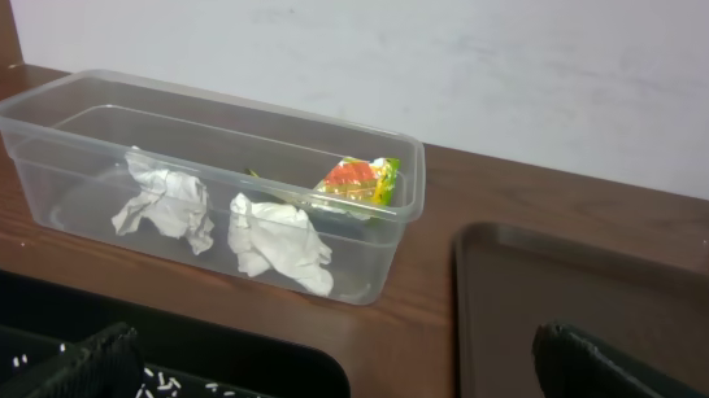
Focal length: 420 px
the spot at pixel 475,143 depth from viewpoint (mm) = 611
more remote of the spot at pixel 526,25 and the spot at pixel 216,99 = spot at pixel 526,25
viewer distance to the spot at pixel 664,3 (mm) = 503
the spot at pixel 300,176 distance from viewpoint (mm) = 400
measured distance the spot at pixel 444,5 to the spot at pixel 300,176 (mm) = 300
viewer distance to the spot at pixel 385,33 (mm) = 545
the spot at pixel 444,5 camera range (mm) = 524
